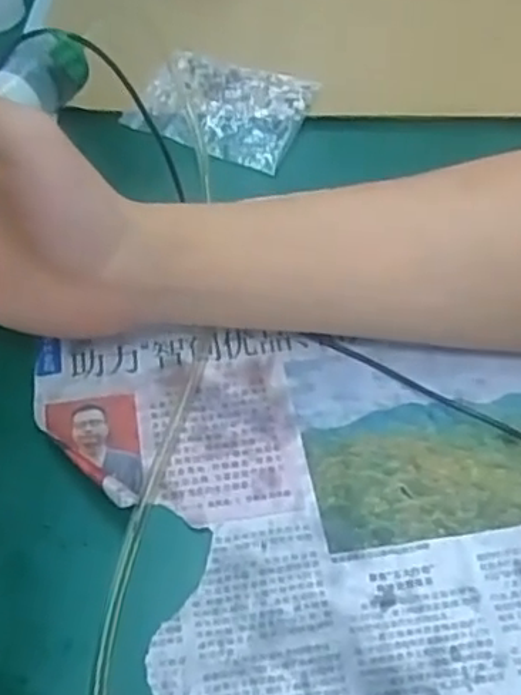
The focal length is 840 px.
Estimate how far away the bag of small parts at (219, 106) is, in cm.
48.6
